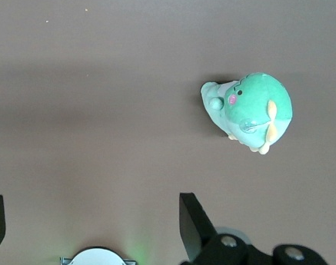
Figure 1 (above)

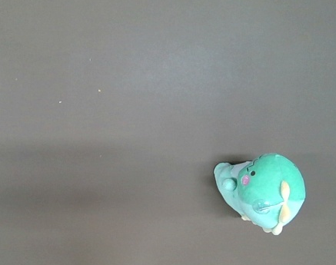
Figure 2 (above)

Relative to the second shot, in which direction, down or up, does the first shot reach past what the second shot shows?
Down.
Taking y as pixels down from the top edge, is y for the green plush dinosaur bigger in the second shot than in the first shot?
Yes.
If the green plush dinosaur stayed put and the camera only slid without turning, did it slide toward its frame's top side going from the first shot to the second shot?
Yes.
